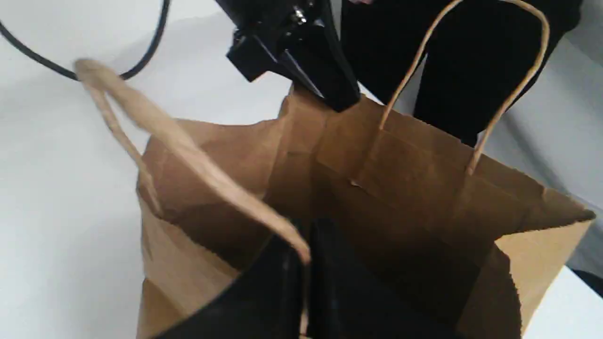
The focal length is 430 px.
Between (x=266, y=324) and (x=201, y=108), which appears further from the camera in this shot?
(x=201, y=108)

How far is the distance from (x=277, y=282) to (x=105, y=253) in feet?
1.556

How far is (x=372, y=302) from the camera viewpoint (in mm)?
73

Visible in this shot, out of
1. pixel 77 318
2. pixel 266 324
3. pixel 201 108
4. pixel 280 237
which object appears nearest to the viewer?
pixel 266 324

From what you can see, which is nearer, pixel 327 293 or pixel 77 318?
pixel 327 293

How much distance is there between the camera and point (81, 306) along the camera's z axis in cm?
44.7

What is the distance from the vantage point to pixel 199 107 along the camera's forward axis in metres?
0.657

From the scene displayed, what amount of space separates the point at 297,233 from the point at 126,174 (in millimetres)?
515

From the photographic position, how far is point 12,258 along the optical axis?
47.2 cm

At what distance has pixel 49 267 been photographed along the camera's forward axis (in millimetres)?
470

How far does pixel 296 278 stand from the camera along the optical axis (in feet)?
0.300

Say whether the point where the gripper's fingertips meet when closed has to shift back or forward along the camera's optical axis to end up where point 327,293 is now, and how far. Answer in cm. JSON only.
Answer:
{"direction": "back", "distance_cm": 4.2}

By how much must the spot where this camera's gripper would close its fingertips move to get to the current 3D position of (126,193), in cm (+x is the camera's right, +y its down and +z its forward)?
(-22.5, 3.2, 42.4)

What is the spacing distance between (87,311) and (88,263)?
2.16 inches

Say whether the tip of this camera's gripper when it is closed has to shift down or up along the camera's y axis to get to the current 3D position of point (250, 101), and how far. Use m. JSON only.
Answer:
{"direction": "up", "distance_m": 0.097}

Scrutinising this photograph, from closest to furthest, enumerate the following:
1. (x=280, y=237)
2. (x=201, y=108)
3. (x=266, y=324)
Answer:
(x=266, y=324), (x=280, y=237), (x=201, y=108)

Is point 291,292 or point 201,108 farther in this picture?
point 201,108

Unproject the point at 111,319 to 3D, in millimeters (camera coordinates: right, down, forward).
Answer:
(-198, 179, 442)

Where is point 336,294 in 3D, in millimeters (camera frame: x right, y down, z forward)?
(5, 26, 76)

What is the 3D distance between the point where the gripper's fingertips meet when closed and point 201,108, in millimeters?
566

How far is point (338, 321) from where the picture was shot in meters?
0.066

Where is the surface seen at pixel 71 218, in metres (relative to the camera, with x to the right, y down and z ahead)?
(-0.277, 0.088, 0.512)

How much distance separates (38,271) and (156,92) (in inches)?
11.95

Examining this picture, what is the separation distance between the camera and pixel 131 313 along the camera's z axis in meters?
0.448

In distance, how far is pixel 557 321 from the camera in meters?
0.505

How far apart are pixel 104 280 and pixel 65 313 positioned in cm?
4.6
